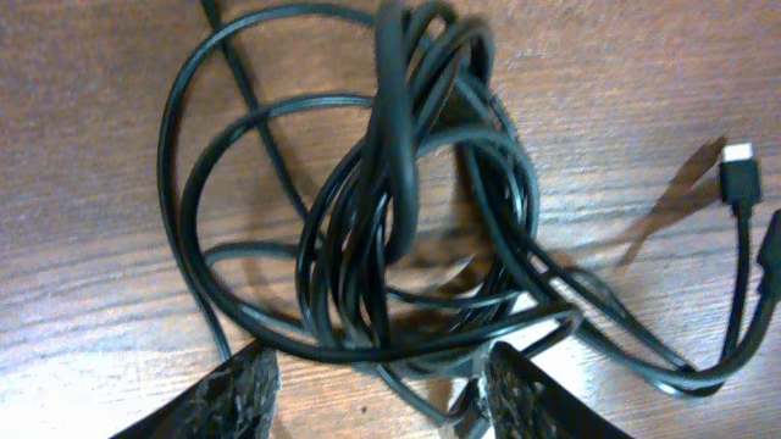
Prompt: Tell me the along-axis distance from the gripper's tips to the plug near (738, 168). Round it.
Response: 7cm

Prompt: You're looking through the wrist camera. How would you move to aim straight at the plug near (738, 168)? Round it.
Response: 13cm to the right / 3cm up

